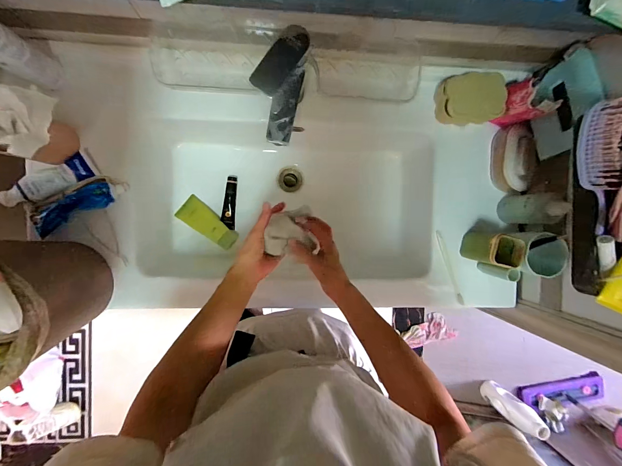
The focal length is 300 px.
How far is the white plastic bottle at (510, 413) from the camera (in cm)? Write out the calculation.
Edges: (480, 386), (549, 436)
Actual size ~ 36.3 cm
Size in the image = sqrt((549 - 480)**2 + (436 - 386)**2) = 85 px
Distance = focal length * actual size / size in the image = 300 * 36.3 / 85 = 128.1 cm
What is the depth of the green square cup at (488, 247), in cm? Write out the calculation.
Edges: (461, 242), (525, 254)
Actual size ~ 13.1 cm
Size in the image = sqrt((525 - 461)**2 + (254 - 242)**2) = 65 px
Distance = focal length * actual size / size in the image = 300 * 13.1 / 65 = 60.5 cm
